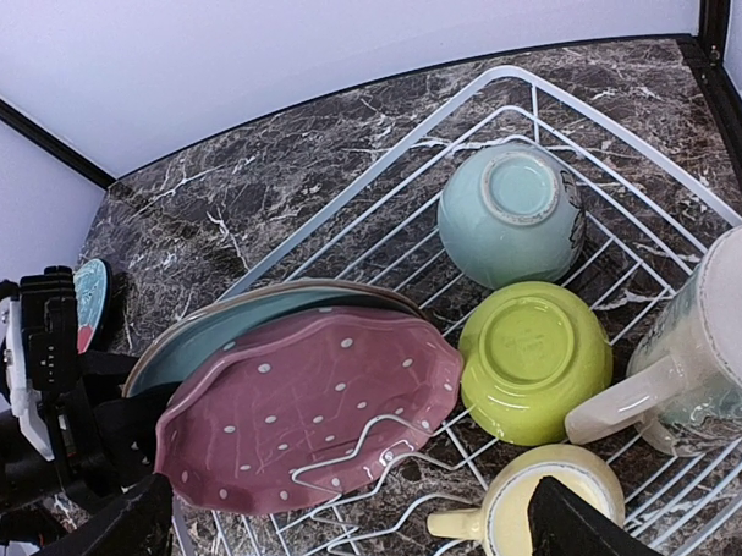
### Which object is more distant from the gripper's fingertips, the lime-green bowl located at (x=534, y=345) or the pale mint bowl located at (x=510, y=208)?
the pale mint bowl

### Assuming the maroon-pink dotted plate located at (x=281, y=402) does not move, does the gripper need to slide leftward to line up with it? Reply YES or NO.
YES

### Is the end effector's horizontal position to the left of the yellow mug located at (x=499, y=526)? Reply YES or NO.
YES

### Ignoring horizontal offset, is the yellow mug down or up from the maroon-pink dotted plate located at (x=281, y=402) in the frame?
down

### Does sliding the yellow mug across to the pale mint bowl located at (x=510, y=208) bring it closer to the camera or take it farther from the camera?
farther

